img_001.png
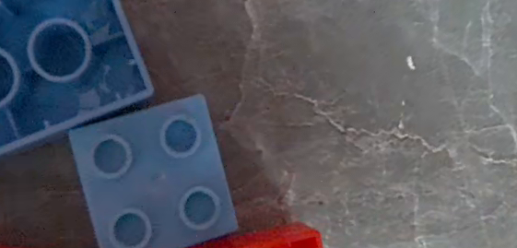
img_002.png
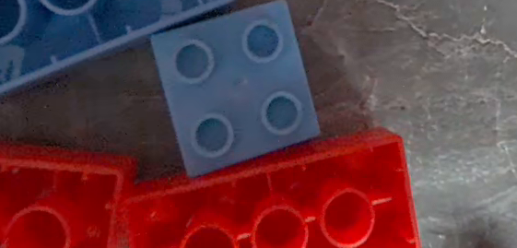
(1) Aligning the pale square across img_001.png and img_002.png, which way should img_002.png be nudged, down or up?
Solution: Down.
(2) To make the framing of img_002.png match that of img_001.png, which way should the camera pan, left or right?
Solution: Right.
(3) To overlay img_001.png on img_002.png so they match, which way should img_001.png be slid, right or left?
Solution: Right.
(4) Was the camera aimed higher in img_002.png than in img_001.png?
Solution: No.
